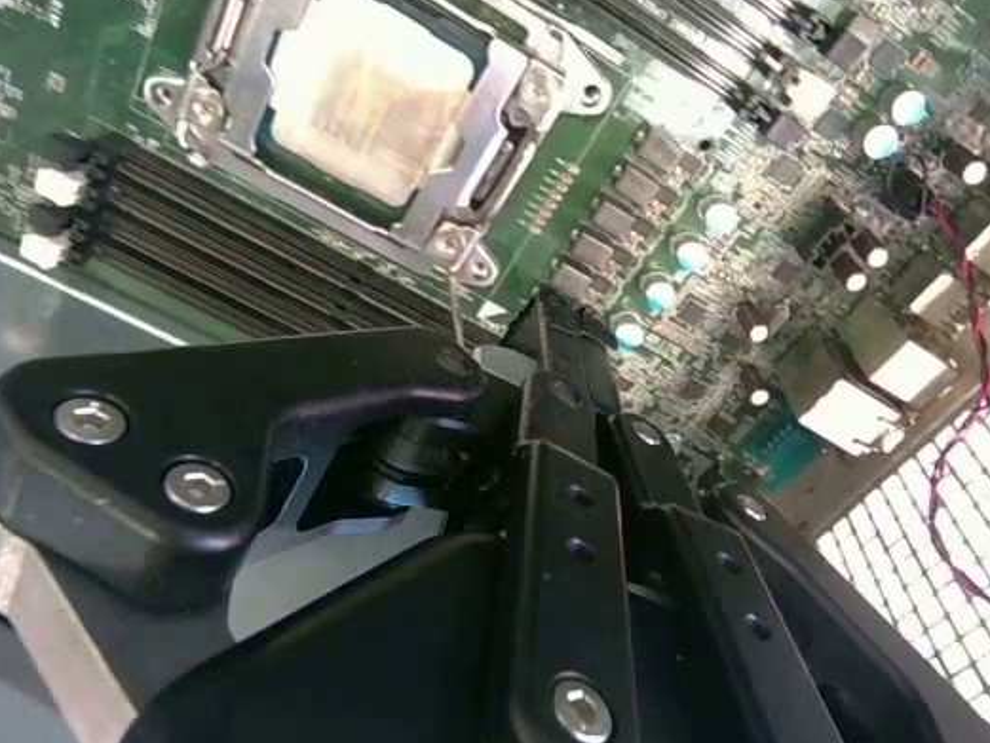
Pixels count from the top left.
Could you tell me whether the pale cpu at pixel column 377, row 90 would fit into a gap 3 centimeters wide? -> No
Which object has the greater depth, the pale cpu at pixel column 377, row 90 or the thin metal lever rod at pixel column 453, row 293? -> The thin metal lever rod
Report the point-to-point distance between the thin metal lever rod at pixel column 453, row 293 and the silver cpu cover at pixel column 506, row 152. -> About 4.5 centimeters
